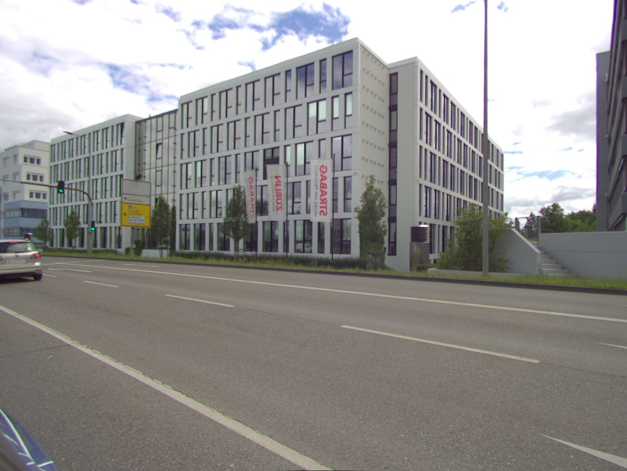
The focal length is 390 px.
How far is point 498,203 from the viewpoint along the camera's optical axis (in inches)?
2611

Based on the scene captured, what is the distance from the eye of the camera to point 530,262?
1623cm

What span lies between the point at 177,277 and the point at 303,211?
2088cm

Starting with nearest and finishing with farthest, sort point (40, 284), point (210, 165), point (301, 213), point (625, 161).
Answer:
1. point (40, 284)
2. point (625, 161)
3. point (301, 213)
4. point (210, 165)

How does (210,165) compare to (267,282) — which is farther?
(210,165)

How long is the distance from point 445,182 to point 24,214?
264 ft

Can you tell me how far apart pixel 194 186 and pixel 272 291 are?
3750 centimetres

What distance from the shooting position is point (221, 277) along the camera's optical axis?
49.9 feet

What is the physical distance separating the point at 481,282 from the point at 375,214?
12149 mm

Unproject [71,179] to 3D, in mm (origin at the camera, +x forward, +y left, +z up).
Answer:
(63882, 38765, 8693)

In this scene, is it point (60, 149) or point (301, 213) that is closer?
point (301, 213)

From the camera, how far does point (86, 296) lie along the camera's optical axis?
10.6 meters

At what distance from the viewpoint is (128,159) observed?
5465cm

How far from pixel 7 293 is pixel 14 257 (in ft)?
10.7

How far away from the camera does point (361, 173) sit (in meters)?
33.3

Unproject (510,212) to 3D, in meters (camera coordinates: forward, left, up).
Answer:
(17.24, -8.81, 0.98)

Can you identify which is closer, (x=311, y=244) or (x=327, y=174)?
(x=327, y=174)

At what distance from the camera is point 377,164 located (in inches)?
1405

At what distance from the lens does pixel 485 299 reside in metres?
8.62

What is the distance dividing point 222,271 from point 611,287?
14495 millimetres

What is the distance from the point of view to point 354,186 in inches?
1289

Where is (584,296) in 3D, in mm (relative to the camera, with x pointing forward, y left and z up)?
(8697, -6142, -1333)

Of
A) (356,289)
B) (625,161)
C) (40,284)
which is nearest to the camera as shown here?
(356,289)
